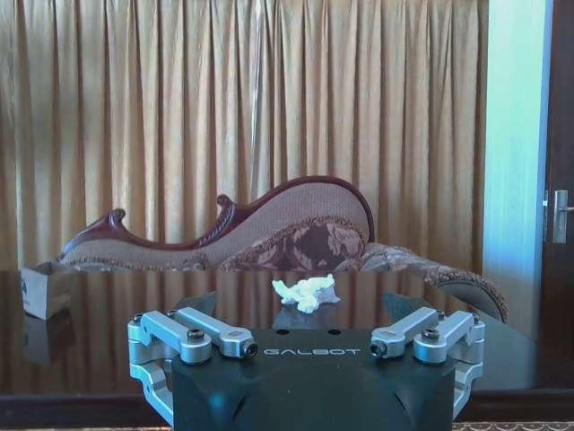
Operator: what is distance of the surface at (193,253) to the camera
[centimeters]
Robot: Roughly 178.1cm.
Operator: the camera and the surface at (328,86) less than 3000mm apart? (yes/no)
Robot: yes
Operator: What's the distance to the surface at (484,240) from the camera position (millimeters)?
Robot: Roughly 2055mm from the viewpoint.
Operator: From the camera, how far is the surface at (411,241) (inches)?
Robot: It's about 97.0in away.
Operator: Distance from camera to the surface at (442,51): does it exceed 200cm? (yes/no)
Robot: yes
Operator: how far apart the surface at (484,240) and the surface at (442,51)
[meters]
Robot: It's about 1.347m.
